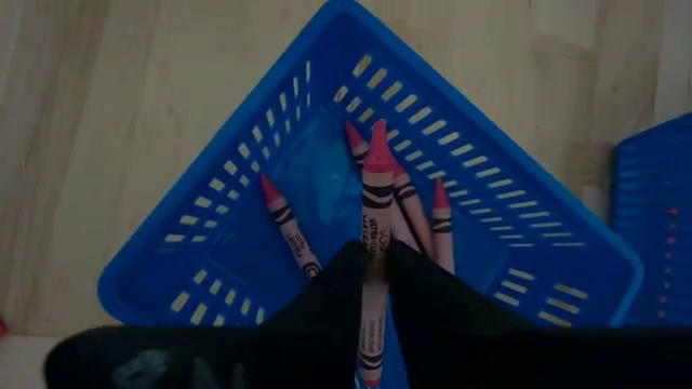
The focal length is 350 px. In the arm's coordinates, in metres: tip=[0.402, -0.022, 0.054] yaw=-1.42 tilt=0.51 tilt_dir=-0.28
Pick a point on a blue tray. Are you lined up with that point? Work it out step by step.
Blue tray: at (205, 269)
Going straight down, the gripper lands at: (343, 251)
Gap right in the picture ≈ -0.059 m
Gap up in the picture ≈ -0.006 m
Picture right, in the arm's axes = (cos(yaw), sin(yaw)) = (cos(-1.42), sin(-1.42)) = (0.150, -0.989)
Picture up, in the arm's axes = (-sin(yaw), cos(yaw)) = (0.989, 0.150)
Move = gap right * picture right + gap up * picture up = -0.059 * (0.150, -0.989) + (-0.006) * (0.989, 0.150) = (-0.015, 0.057) m
Goal = tip + move = (0.402, -0.022) + (-0.015, 0.057) = (0.387, 0.035) m
Distance to move = sqrt((-0.015)^2 + 0.057^2) = 0.059 m
Lined up (within 0.02 m)? 0.059 >= 0.02, so no
